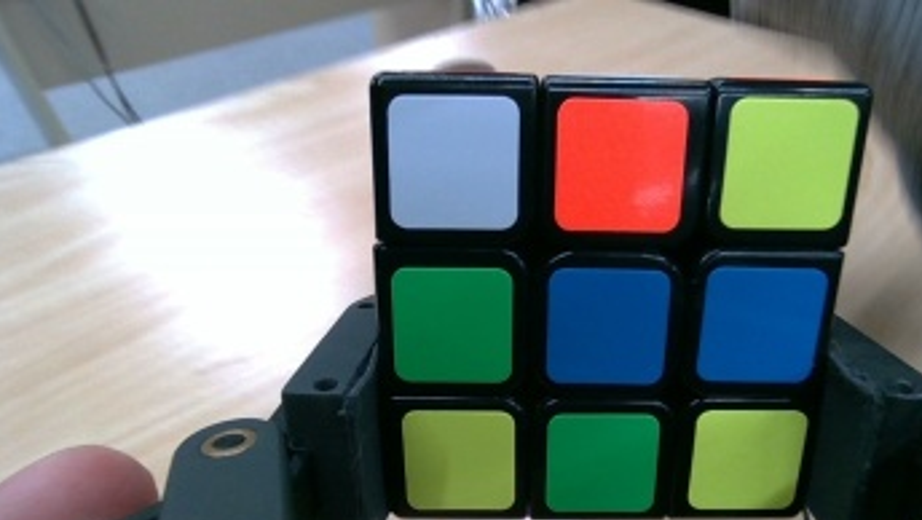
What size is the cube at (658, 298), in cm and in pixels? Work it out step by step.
True size ~ 6.4 cm
Edges: (377, 293), (833, 302)
Apparent size = sqrt((833 - 377)**2 + (302 - 293)**2) = 456 px
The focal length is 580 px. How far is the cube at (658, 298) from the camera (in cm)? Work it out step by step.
Depth = focal length * true size / apparent size = 580 * 6.4 / 456 = 8.1 cm
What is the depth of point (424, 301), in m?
0.081
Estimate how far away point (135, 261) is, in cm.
27.5
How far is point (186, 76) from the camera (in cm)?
136.8
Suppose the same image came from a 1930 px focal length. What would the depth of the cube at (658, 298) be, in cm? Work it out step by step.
Depth = focal length * true size / apparent size = 1930 * 6.4 / 456 = 27.1 cm
